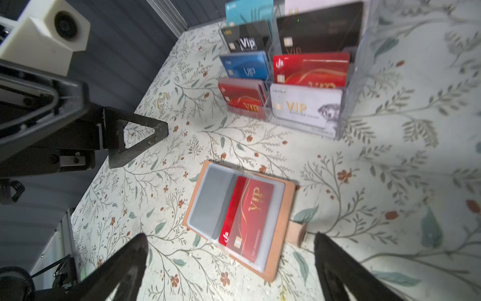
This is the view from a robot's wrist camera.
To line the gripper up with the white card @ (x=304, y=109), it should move 9.2 cm to the right and 3.3 cm up.
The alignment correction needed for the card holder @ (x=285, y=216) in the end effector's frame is 6.4 cm to the right and 6.7 cm down.
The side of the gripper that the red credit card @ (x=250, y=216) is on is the right.
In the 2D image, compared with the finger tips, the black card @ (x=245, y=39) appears higher.
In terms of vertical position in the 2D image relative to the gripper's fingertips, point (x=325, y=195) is further up.
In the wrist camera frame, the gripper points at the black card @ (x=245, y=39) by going up.
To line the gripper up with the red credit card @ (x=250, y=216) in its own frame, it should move 2.5 cm to the right and 8.2 cm down.
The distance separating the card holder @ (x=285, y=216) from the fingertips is 12.1 cm.
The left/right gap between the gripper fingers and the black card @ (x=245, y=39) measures 2.4 cm to the right.
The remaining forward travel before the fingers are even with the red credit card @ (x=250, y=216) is 9.1 cm.
